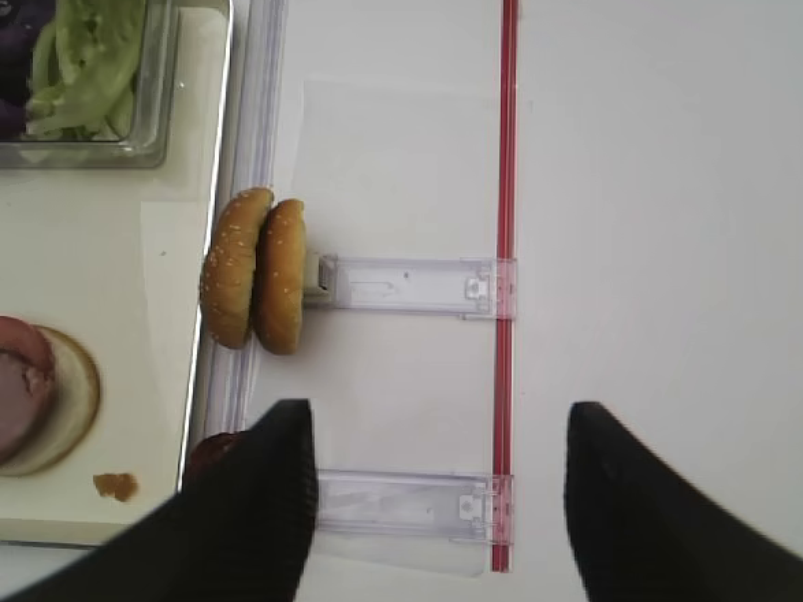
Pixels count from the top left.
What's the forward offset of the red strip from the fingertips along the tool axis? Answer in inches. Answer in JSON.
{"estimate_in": 9.5}
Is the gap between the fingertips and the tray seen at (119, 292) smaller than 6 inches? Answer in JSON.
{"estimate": false}
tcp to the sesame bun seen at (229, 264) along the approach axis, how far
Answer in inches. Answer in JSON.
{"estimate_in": 8.5}
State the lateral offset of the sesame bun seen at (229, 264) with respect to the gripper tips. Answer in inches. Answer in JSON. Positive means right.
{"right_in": -4.2}
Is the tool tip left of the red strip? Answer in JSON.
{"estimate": true}
